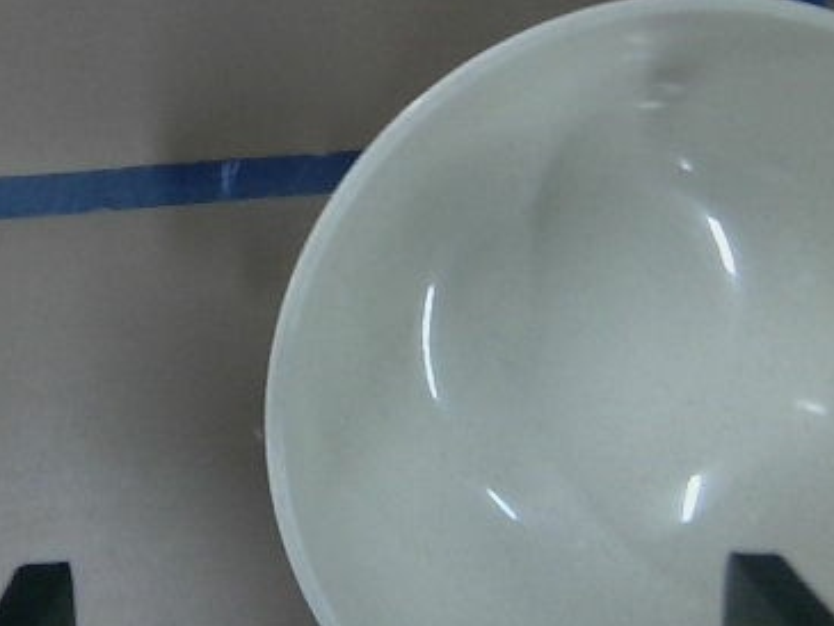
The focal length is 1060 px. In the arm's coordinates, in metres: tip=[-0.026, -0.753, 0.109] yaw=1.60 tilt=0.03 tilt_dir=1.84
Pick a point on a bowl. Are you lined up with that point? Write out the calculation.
Bowl: at (666, 298)
Spot straight below the gripper: (355, 413)
Error right in the picture ≈ 0.077 m
Error up in the picture ≈ 0.023 m
Picture right, in the arm's axes = (cos(yaw), sin(yaw)) = (cos(1.60), sin(1.60)) = (-0.029, 1.000)
Picture up, in the arm's axes = (-sin(yaw), cos(yaw)) = (-1.000, -0.029)
Move = error right * picture right + error up * picture up = 0.077 * (-0.029, 1.000) + 0.023 * (-1.000, -0.029) = (-0.025, 0.076) m
Goal = tip + move = (-0.026, -0.753) + (-0.025, 0.076) = (-0.051, -0.677) m
Distance to move = sqrt((-0.025)^2 + 0.076^2) = 0.080 m
Lined up (within 0.02 m)? 0.080 >= 0.02, so no
